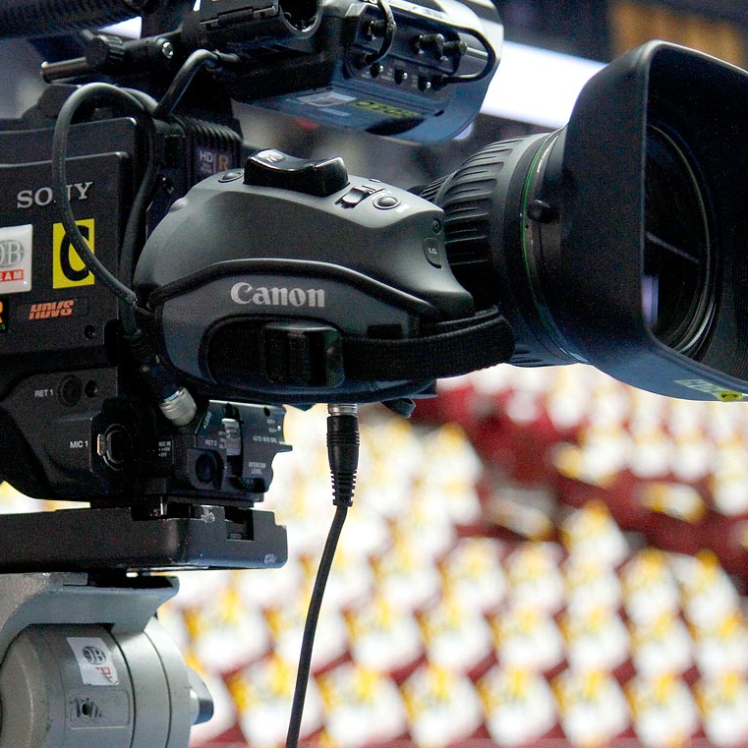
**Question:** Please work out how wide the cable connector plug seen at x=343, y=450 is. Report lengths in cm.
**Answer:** about 1.3 centimetres

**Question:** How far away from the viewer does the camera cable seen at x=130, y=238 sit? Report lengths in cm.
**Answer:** about 102.1 centimetres

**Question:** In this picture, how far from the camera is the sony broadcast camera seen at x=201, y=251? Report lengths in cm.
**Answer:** about 97.6 centimetres

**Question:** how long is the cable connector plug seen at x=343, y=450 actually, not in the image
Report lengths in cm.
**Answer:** about 4.5 centimetres

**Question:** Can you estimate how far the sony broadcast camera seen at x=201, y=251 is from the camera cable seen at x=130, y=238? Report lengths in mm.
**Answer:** about 56 millimetres

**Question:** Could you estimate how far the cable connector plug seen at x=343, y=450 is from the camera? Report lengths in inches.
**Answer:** about 40.2 inches

